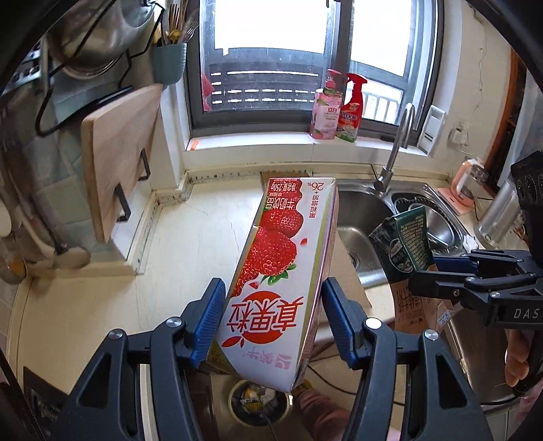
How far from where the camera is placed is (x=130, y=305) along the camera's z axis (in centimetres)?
35.5

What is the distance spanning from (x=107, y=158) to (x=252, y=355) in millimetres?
314

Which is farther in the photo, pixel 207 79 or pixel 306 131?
pixel 306 131

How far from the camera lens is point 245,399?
2.396 feet

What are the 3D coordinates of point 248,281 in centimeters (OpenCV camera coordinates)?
(-1.1, 2.7, 10.4)

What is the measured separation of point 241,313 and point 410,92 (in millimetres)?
1124

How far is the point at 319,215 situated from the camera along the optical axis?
0.374ft

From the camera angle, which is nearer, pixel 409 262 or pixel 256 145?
pixel 409 262

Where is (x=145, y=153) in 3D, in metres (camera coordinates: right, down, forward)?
(-0.289, -0.177, 0.402)

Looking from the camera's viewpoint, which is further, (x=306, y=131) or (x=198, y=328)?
(x=306, y=131)

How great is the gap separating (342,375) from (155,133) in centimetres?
126.0

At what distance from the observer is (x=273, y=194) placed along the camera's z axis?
0.13 m

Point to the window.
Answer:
(272, 61)

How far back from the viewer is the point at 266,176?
67.3 cm

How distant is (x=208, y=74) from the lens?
0.56m

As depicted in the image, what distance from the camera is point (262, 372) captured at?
77mm

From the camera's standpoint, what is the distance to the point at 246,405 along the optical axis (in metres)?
0.71

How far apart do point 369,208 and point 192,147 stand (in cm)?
65.1
